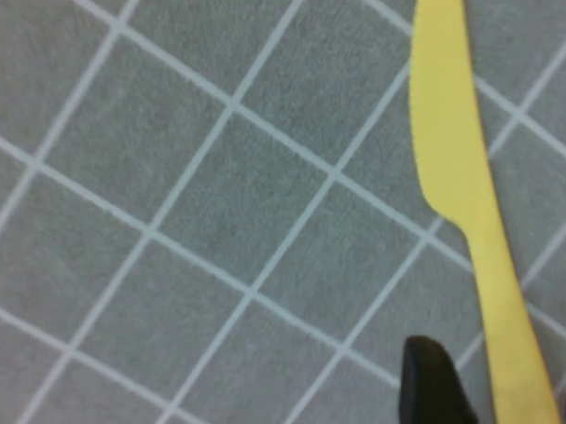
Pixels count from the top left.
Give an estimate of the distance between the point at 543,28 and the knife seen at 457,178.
5.1 cm

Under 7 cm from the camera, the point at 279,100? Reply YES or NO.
NO

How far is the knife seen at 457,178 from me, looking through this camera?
18.3 cm

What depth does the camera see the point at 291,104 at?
17.4 cm

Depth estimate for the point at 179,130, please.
17.2 cm

